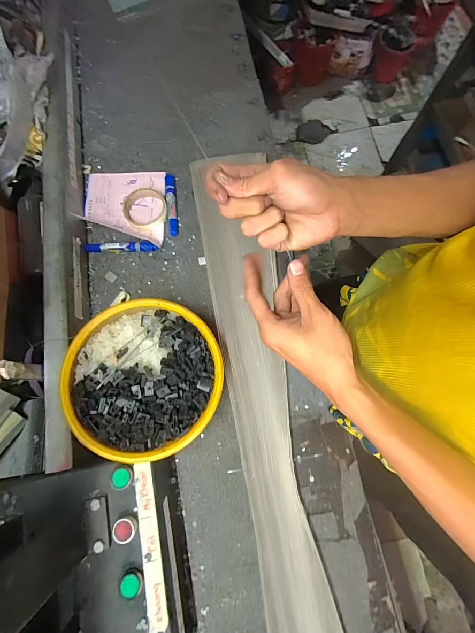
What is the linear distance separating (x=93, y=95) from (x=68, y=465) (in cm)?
75.3

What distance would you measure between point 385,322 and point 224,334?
11.26 inches

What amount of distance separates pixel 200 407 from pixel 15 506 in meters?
0.271

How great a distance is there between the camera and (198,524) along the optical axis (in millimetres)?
487

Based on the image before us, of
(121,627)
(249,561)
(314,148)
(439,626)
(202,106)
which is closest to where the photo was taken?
(121,627)

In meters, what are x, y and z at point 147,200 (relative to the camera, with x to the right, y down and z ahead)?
(-0.184, -0.240, 0.603)

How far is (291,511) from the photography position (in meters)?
0.466

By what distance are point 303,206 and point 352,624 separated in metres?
0.573

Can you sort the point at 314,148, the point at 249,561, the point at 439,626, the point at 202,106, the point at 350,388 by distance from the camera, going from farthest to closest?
the point at 314,148 > the point at 439,626 > the point at 202,106 > the point at 249,561 > the point at 350,388

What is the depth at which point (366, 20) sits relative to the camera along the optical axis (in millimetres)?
1565

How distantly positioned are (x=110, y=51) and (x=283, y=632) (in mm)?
1140

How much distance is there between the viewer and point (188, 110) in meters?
0.649

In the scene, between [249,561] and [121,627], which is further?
[249,561]

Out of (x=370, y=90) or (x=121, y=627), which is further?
(x=370, y=90)

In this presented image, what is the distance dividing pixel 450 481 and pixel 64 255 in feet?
1.927

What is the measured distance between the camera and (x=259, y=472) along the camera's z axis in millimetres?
481

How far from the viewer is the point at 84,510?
413 millimetres

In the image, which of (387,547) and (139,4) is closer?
(139,4)

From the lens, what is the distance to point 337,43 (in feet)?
5.288

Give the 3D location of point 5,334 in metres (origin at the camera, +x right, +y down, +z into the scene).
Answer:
(-0.360, 0.026, 0.465)

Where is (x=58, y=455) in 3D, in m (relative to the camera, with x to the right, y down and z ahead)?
(-0.256, 0.197, 0.439)

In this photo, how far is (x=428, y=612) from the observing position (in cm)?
121.4

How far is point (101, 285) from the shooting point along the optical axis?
22.46 inches
